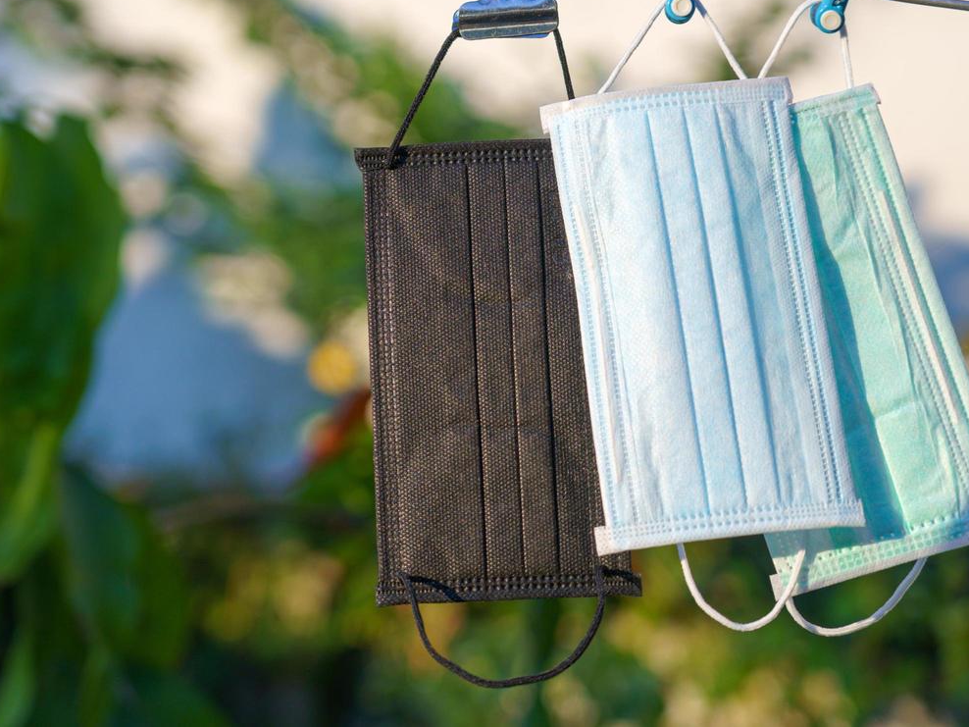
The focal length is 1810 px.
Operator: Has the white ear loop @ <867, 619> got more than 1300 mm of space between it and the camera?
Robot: no
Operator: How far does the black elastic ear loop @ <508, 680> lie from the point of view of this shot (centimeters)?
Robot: 70.6
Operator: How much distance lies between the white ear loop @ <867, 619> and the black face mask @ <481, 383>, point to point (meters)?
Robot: 0.175
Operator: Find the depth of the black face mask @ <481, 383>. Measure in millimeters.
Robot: 727
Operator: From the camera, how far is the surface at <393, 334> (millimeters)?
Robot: 729
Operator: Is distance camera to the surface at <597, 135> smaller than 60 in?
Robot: yes
